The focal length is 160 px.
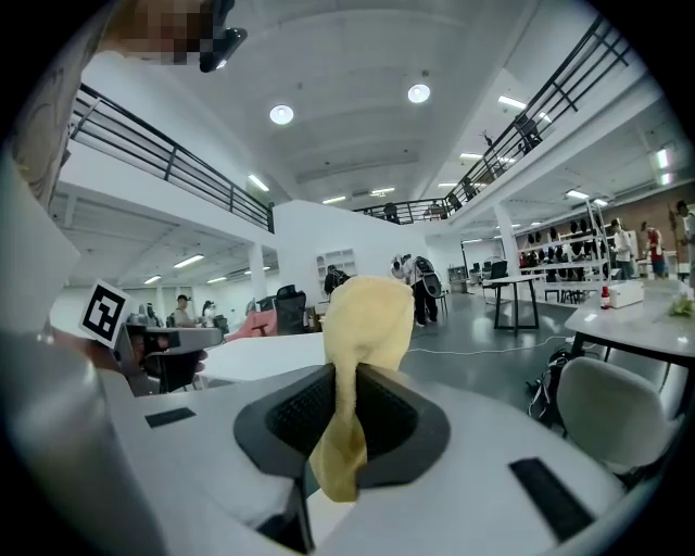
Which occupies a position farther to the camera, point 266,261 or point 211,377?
point 266,261

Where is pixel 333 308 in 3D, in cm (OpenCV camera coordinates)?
(-0.9, 2.0, 11.6)

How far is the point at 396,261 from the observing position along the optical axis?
161.77 inches

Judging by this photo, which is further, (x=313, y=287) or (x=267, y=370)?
(x=313, y=287)

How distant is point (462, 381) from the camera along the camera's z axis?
1.22 m

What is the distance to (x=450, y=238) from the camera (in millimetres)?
5706

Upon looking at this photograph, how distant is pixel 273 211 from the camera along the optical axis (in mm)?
4054

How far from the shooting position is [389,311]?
11.4 centimetres

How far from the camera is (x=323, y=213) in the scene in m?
4.08

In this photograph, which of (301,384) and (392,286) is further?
(392,286)

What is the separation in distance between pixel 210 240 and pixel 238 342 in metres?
3.22

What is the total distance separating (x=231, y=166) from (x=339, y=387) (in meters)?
4.75

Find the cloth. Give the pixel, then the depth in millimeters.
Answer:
(368, 320), 110 millimeters

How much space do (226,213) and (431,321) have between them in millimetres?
4616

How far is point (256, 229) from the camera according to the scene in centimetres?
339.5

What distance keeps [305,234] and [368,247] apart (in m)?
1.65

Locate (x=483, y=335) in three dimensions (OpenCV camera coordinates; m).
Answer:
(2.059, 0.818, 1.979)

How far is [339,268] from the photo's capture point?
4.02 metres
